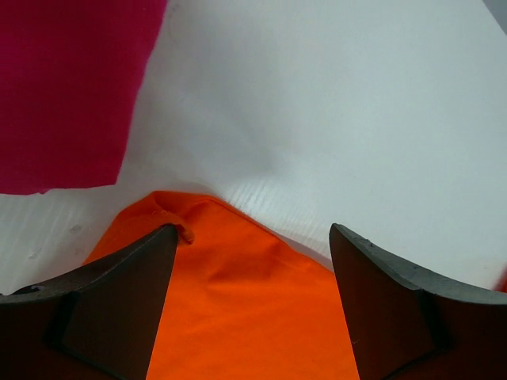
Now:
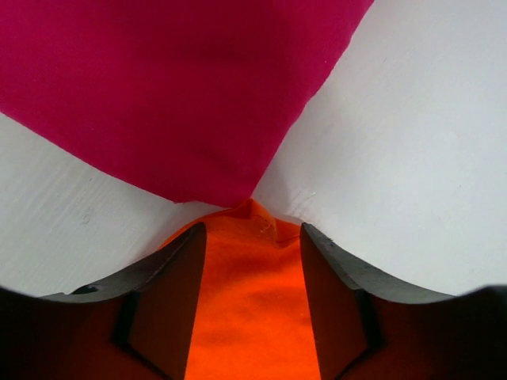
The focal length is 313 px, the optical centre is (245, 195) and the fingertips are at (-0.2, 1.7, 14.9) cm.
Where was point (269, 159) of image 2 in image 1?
[125, 135]
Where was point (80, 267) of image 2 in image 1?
out of view
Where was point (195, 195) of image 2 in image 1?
[56, 183]
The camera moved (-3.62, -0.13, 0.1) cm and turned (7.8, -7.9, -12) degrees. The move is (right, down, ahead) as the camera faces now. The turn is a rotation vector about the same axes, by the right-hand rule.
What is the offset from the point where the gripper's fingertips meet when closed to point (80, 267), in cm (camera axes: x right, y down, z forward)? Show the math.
Same point in image 1: out of view, so can't triangulate
Depth ≈ 16.7 cm
Right of the camera = (x − centre x) × depth / focal length = (80 − 245) × 16.7 / 313 = -8.8 cm
Down from the camera = (y − centre y) × depth / focal length = (267 − 195) × 16.7 / 313 = 3.8 cm
From the fingertips = (right, down, depth) − fingertips = (-8.8, 3.8, 16.7) − (-0.2, 1.7, 14.9) = (-8.6, 2.1, 1.8) cm
Between the fingers? no
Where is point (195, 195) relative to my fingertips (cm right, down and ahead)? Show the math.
Same point in image 1: (56, 183)
Lens distortion: small
Without the rotation = (56, 183) rotated by (-7.8, 7.9, 12) degrees = (113, 193)
Shift in x = 113 − 195 = -82 px
Pixels from centre = 113 − 245 = -132 px
Depth = (focal length × move right − pixels from centre × move ahead) / shift = (313 × (-3.62) − (-132) × 0.1) / (-82) = (-1133.06 − (-13.2)) / (-82) = -1119.86 / (-82) = 13.7 cm
Right of the camera = (x − centre x) × depth / focal length = (195 − 245) × 13.7 / 313 = -2.2 cm
Down from the camera = (y − centre y) × depth / focal length = (195 − 195) × 13.7 / 313 = 0.0 cm
From the fingertips = (right, down, depth) − fingertips = (-2.2, 0.0, 13.7) − (-0.2, 1.7, 14.9) = (-2.0, -1.7, -1.2) cm
Between the fingers? no
